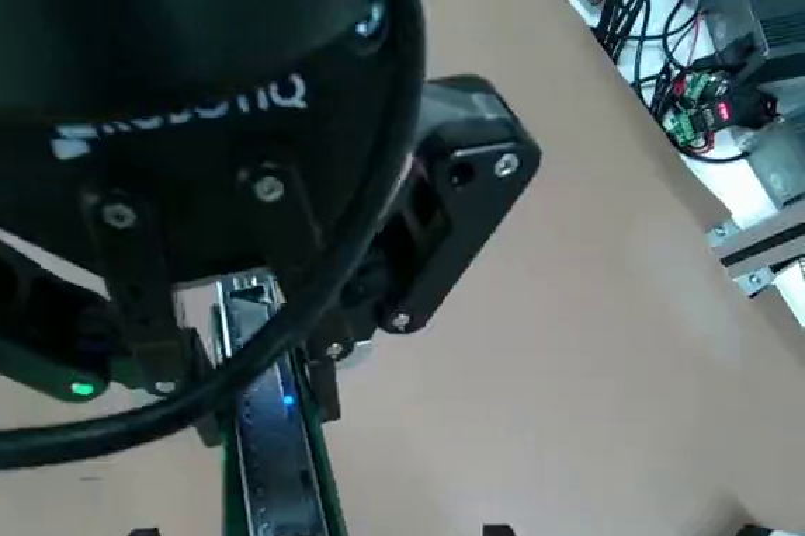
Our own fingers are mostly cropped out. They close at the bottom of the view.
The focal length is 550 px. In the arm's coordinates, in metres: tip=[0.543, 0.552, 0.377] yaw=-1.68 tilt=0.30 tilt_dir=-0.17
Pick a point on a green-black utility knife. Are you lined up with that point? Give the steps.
Green-black utility knife: at (278, 470)
Where the gripper would land: (327, 529)
Offset right in the image ≈ -0.011 m
Offset up in the image ≈ 0.017 m
Image right, in the arm's axes = (cos(yaw), sin(yaw)) = (cos(-1.68), sin(-1.68)) = (-0.109, -0.994)
Image up, in the arm's axes = (-sin(yaw), cos(yaw)) = (0.994, -0.109)
Move = offset right × image right + offset up × image up = -0.011 × (-0.109, -0.994) + 0.017 × (0.994, -0.109) = (0.018, 0.009) m
New position = tip + move = (0.543, 0.552) + (0.018, 0.009) = (0.561, 0.561) m
Length of the move = √(0.018² + 0.009²) = 0.02012 m
Lined up (within 0.02 m)? 0.02012 ≥ 0.02, so no
